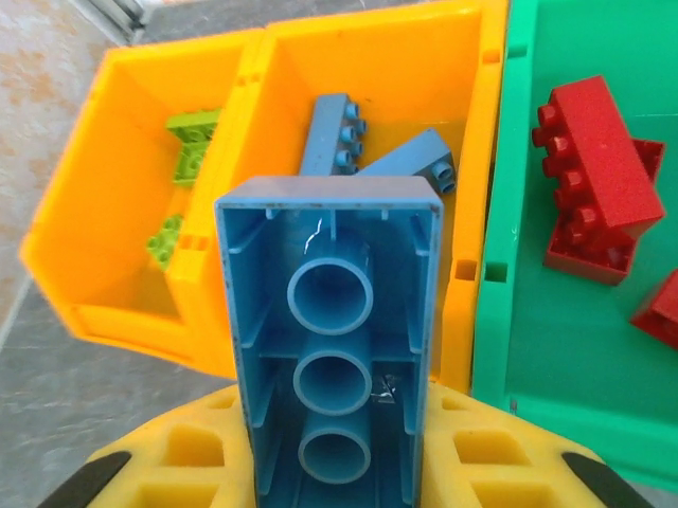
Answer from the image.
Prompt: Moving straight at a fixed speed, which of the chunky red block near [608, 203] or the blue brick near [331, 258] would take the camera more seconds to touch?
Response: the chunky red block

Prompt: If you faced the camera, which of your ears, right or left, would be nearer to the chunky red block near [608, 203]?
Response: left

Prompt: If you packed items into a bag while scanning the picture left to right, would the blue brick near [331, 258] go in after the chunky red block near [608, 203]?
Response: no

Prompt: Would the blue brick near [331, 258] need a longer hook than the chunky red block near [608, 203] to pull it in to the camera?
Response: no

